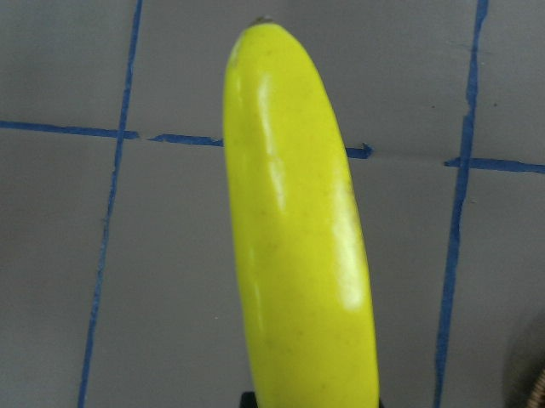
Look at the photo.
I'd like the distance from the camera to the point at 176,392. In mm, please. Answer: 453 millimeters
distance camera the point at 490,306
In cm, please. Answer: 36.4 centimeters
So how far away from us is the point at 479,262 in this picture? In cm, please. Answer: 36.8 centimeters
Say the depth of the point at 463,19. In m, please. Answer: 0.385 meters
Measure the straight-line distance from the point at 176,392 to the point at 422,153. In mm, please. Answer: 379 millimeters
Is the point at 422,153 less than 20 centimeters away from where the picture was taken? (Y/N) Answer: N
